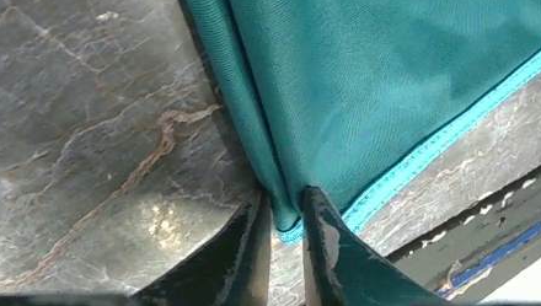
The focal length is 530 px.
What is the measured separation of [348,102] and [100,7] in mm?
71

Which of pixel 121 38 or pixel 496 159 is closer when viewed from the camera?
pixel 121 38

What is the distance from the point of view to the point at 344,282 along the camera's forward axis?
0.083 meters

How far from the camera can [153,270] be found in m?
0.145

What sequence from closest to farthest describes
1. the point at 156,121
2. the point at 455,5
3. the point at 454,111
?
the point at 156,121, the point at 455,5, the point at 454,111

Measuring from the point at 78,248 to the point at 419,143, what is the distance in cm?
10.9

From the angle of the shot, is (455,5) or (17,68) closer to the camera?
(17,68)

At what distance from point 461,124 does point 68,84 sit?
0.433 ft

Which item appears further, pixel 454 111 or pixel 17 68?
pixel 454 111

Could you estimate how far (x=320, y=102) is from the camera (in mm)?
134

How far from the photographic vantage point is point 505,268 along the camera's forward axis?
333 millimetres

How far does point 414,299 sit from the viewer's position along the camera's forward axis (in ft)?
0.243

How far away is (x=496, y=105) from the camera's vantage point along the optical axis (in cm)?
18.6

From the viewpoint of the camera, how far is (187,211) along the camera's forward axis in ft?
0.453

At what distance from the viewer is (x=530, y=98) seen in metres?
0.212

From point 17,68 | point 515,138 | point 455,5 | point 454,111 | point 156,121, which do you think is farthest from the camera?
point 515,138

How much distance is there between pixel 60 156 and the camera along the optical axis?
0.107 metres

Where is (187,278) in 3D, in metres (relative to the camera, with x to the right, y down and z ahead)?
(-0.013, 0.020, 0.086)

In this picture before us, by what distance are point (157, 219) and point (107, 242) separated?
0.042ft

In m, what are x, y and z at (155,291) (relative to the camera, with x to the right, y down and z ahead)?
(-0.017, 0.021, 0.081)

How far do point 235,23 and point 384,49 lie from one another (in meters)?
0.048

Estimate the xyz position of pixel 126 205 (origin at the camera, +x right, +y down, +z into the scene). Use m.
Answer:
(-0.033, 0.012, 0.125)
